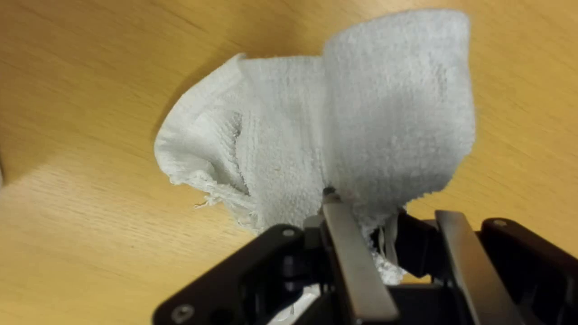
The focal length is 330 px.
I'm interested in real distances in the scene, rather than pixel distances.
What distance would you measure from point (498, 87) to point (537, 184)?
0.392 ft

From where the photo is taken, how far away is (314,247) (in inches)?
4.67

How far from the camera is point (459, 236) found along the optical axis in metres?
0.11

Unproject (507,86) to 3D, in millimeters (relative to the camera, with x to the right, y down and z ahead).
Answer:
(190, -68, 292)

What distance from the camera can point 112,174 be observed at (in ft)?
0.96

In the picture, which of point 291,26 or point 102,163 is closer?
point 291,26

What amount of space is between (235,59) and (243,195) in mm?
111

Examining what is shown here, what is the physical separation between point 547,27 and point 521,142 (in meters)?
0.10

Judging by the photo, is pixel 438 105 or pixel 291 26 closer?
pixel 438 105

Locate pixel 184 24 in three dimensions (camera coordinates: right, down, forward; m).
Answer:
(-0.080, -0.105, 0.248)

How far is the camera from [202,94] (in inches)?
10.03

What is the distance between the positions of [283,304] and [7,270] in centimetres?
34.5

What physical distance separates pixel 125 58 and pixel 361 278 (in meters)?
0.25

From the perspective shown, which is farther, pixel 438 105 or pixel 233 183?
pixel 233 183

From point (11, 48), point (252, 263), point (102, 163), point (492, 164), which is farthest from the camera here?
point (492, 164)

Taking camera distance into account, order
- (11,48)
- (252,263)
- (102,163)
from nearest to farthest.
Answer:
1. (252,263)
2. (11,48)
3. (102,163)

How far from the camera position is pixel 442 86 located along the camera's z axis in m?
0.13

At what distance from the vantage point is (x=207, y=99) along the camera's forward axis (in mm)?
256

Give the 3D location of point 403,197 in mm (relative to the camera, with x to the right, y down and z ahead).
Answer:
(47, 14, 140)

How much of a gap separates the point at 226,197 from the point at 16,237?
0.670 ft

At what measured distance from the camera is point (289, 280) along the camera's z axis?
0.388 ft

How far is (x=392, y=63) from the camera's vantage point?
0.13 m

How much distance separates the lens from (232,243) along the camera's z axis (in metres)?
0.33
